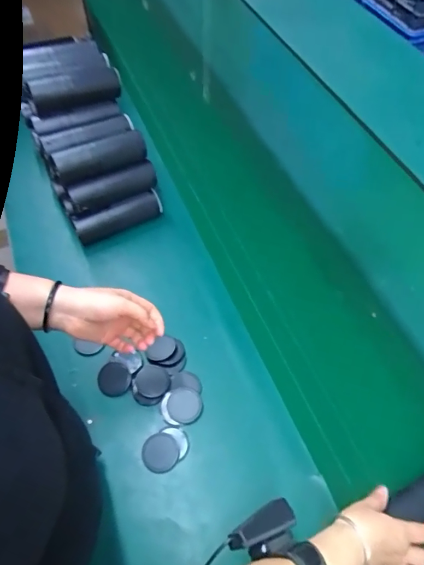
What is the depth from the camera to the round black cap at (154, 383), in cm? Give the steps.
Opposite edges: (133, 380), (170, 380)
Physical size across the line of sight ≈ 5.7 cm
Size in pixels = 170 − 133 = 37 px
Focal length ≈ 430 px
Depth = focal length × physical size ÷ size in pixels = 430 × 5.7 ÷ 37 = 66.2 cm
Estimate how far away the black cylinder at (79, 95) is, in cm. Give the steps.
Opposite edges: (29, 101), (119, 80)
Physical size across the line of sight ≈ 17.4 cm
Size in pixels = √((119 − 29)² + (101 − 80)²) = 92 px
Depth = focal length × physical size ÷ size in pixels = 430 × 17.4 ÷ 92 = 81.3 cm
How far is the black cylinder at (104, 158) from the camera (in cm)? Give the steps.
Opposite edges: (53, 171), (144, 142)
Physical size across the line of sight ≈ 17.4 cm
Size in pixels = √((144 − 53)² + (171 − 142)²) = 96 px
Depth = focal length × physical size ÷ size in pixels = 430 × 17.4 ÷ 96 = 77.9 cm
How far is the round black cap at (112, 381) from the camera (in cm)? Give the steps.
Opposite edges: (113, 361), (113, 397)
Physical size across the line of sight ≈ 5.6 cm
Size in pixels = 397 − 361 = 36 px
Depth = focal length × physical size ÷ size in pixels = 430 × 5.6 ÷ 36 = 66.9 cm
